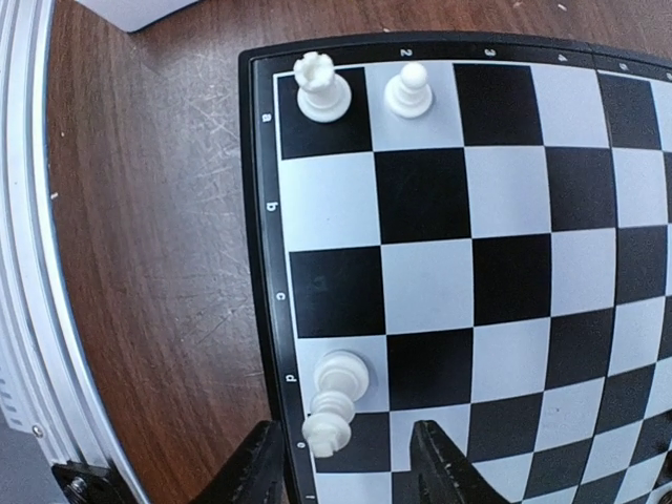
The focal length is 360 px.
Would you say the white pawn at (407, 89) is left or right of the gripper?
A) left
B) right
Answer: B
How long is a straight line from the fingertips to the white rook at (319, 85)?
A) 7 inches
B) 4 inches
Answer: B
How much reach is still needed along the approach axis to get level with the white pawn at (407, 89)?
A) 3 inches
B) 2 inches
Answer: B
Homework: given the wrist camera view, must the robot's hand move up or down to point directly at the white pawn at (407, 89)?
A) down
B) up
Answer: B
